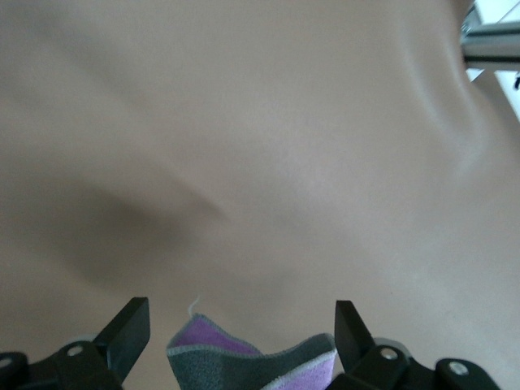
- the cloth @ <210, 359> left or right of hand: Left
- the cloth @ <210, 359> range from camera: 21.8 cm
